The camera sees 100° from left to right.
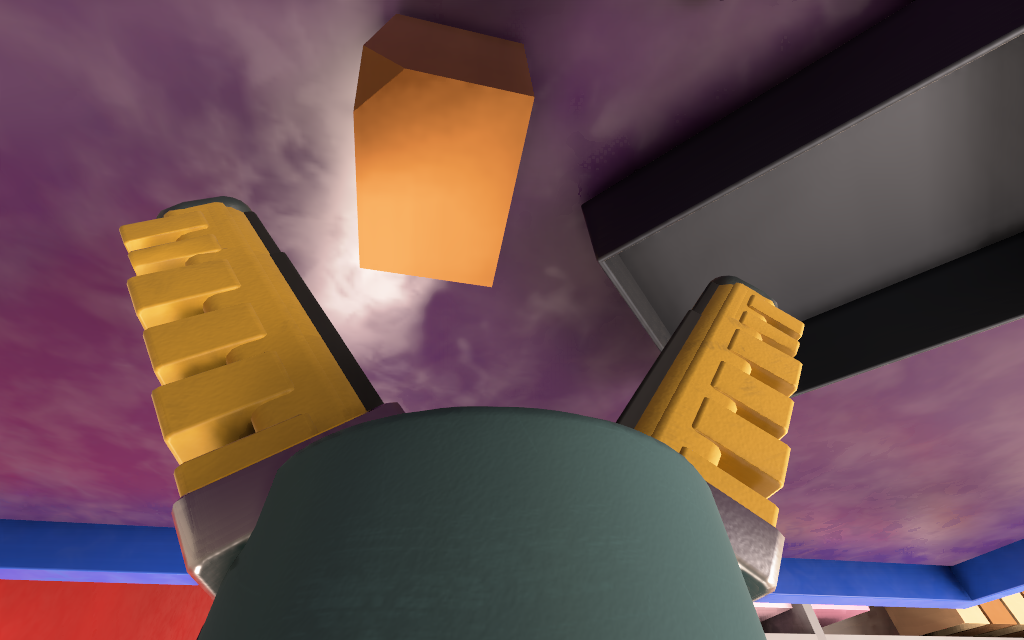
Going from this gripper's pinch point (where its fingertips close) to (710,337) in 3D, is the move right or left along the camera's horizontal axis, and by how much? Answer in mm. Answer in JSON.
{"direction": "right", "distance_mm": 48}

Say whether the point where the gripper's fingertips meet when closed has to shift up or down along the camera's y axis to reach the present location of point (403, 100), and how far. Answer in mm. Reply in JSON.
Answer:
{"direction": "up", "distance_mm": 53}

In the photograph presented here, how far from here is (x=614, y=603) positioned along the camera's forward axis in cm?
3.5

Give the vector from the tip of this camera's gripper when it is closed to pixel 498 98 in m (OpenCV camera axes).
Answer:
(0.002, -0.053, 0.004)

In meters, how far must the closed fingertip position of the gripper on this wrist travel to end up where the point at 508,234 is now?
0.121

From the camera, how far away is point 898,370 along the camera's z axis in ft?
1.056

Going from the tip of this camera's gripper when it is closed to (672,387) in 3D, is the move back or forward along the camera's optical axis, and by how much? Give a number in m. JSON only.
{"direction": "back", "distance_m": 0.037}

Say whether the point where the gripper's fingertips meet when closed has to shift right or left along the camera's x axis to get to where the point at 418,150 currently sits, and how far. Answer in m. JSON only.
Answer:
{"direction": "left", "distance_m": 0.023}

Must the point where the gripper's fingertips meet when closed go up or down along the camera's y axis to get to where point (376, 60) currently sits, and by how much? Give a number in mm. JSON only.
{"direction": "up", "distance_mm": 64}

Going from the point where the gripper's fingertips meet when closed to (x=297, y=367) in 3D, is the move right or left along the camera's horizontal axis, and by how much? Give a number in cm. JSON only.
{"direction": "left", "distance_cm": 2.8}

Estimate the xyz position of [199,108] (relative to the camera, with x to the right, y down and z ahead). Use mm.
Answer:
(-135, -92, 186)

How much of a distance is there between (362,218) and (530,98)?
0.067 meters

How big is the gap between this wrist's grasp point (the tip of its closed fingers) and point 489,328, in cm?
16.4

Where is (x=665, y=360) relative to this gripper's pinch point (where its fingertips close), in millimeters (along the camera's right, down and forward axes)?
(37, 18, -30)

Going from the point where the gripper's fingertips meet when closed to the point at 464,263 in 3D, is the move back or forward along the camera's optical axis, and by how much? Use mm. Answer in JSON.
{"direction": "forward", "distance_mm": 42}

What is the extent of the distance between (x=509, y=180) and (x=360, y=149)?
0.046 meters

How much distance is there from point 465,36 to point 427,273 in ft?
0.294

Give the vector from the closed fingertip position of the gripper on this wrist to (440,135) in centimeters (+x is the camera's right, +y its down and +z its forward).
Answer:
(-1.6, -4.6, 1.0)

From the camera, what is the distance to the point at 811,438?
1.264ft

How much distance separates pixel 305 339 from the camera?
0.071 metres
